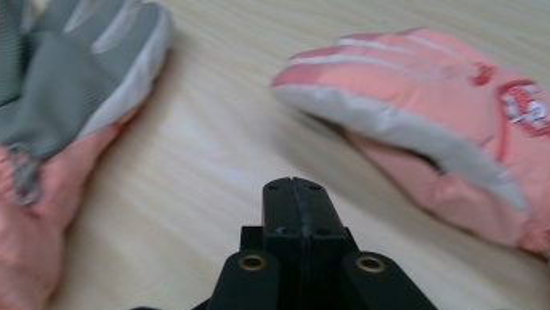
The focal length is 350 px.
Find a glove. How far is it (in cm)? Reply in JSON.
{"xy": [477, 143], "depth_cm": 13.6}
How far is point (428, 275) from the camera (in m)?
0.16
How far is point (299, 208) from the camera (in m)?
0.09
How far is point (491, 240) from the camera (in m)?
0.15
